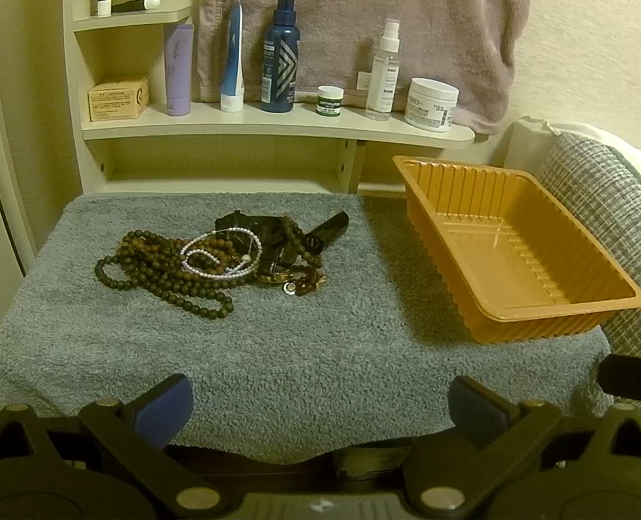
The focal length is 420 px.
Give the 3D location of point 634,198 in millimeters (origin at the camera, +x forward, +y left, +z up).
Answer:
(381, -363, 76)

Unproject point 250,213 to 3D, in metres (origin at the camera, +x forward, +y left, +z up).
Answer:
(0.450, 0.076, 0.051)

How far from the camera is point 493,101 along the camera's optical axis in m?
0.517

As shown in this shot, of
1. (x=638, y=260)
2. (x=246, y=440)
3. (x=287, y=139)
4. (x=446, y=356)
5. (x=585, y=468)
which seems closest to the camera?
(x=585, y=468)

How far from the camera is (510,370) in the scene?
1.069ft

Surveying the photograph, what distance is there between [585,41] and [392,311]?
56.6 centimetres

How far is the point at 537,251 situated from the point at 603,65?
40.2cm

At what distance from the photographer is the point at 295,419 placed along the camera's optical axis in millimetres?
294

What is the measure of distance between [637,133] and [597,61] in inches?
8.14

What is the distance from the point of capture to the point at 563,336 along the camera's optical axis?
13.83 inches

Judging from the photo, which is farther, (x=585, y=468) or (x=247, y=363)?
(x=247, y=363)

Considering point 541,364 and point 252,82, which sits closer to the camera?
point 541,364

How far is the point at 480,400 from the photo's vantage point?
101mm

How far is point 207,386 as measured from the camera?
0.918 ft

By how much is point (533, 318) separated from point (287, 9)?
1.277 feet

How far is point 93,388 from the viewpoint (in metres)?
0.267

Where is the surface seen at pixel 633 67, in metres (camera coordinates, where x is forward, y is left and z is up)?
(0.536, -0.564, 0.355)

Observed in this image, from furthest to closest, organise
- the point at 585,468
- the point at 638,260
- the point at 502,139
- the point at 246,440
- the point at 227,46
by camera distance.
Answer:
the point at 502,139, the point at 227,46, the point at 638,260, the point at 246,440, the point at 585,468

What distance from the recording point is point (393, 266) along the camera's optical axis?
1.329ft

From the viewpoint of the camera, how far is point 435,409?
1.026ft

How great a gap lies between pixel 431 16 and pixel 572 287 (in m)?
0.361

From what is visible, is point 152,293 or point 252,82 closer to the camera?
point 152,293

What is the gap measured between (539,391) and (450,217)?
0.241 meters
